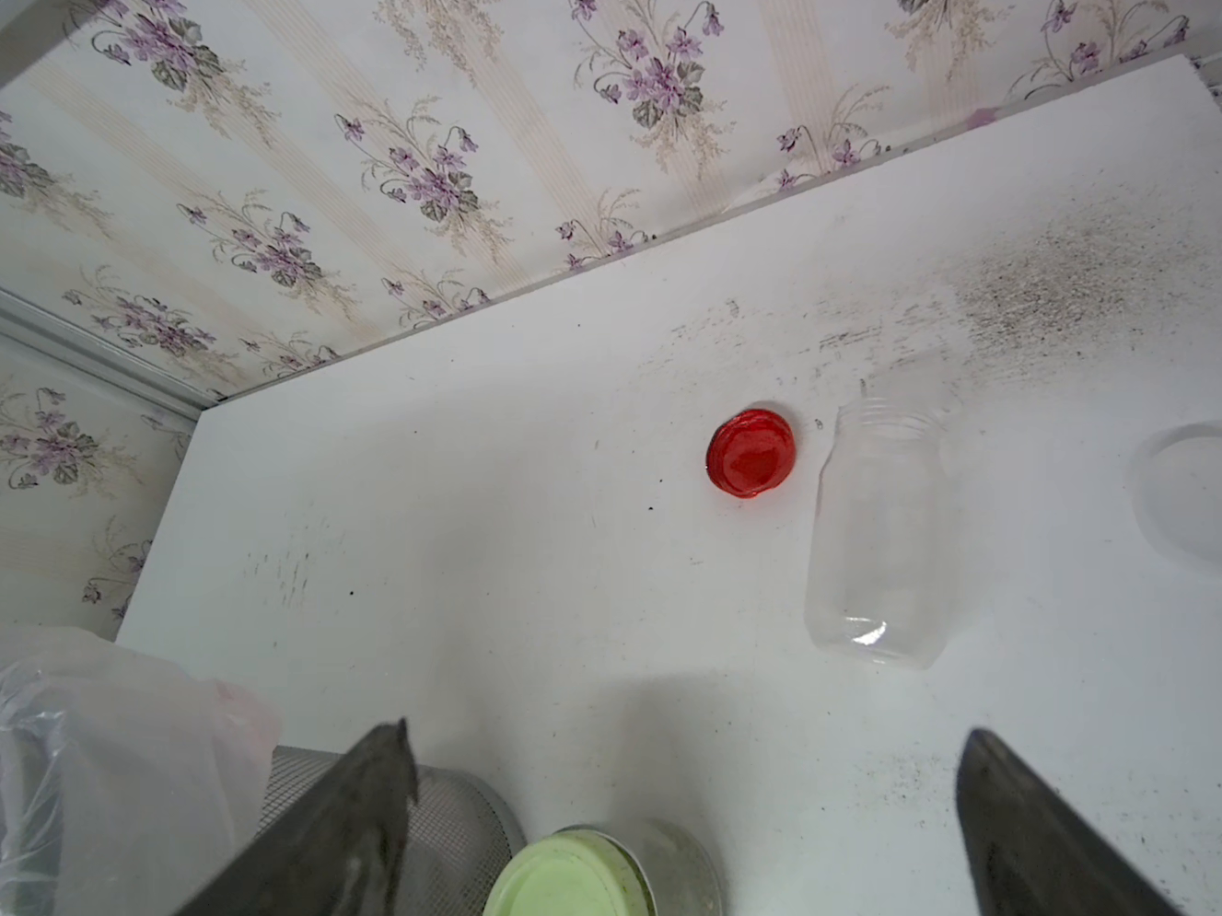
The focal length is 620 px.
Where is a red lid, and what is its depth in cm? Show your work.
Location: (753, 443)
Edge pixels: (709, 473), (792, 432)
Apparent size = sqrt((792 - 709)**2 + (473 - 432)**2) = 93 px
Actual size ~ 6.5 cm
Depth = focal length * actual size / apparent size = 620 * 6.5 / 93 = 43.3 cm
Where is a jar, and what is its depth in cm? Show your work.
Location: (876, 611)
Edge pixels: (873, 661), (887, 398)
Apparent size = sqrt((887 - 873)**2 + (661 - 398)**2) = 263 px
Actual size ~ 15.9 cm
Depth = focal length * actual size / apparent size = 620 * 15.9 / 263 = 37.5 cm
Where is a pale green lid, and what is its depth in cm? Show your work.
Location: (569, 907)
Edge pixels: (488, 898), (647, 898)
Apparent size = 647 - 488 = 159 px
Actual size ~ 7.4 cm
Depth = focal length * actual size / apparent size = 620 * 7.4 / 159 = 28.9 cm
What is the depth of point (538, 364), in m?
0.589
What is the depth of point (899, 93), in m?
0.513
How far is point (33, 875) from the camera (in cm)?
18.5
